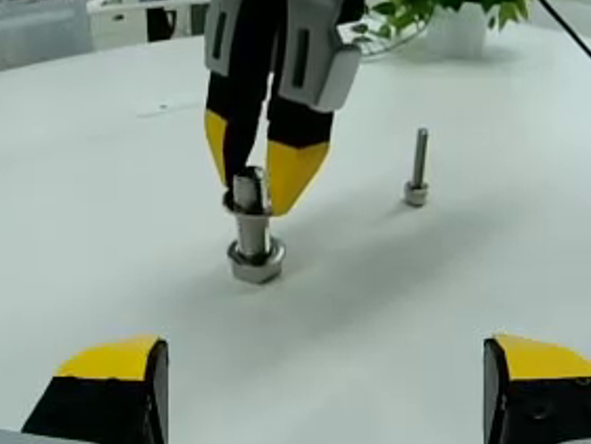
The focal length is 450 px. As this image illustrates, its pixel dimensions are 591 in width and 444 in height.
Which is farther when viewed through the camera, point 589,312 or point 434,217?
point 434,217

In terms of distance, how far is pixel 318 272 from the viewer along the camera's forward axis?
0.917ft

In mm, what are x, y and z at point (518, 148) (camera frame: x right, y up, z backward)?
(254, 77, -456)

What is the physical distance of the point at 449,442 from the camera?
6.74 inches

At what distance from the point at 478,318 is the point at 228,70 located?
198 millimetres

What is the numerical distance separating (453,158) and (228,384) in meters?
0.329

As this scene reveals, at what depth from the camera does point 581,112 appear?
22.87 inches

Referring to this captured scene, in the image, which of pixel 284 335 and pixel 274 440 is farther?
pixel 284 335

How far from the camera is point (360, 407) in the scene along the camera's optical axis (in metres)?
0.193

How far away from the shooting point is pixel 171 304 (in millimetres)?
252

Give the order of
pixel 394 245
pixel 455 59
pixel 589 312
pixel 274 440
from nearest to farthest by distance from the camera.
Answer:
pixel 274 440 → pixel 589 312 → pixel 394 245 → pixel 455 59

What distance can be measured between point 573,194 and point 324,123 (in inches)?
11.44

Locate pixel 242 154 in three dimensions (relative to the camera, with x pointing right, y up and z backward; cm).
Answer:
(-3.1, 3.9, -25.6)

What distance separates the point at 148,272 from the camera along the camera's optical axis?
277mm

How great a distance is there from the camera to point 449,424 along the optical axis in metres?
0.180

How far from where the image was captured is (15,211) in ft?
1.093

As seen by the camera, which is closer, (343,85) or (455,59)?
(343,85)

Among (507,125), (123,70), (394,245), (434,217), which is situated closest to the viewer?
(394,245)

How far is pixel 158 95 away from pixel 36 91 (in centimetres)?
27.3

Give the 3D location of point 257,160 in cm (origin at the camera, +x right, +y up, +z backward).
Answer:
(-3.7, 5.9, -43.1)

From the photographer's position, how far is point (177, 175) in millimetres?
399

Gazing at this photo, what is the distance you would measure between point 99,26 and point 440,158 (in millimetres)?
2846

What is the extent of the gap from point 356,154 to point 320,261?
0.594 feet
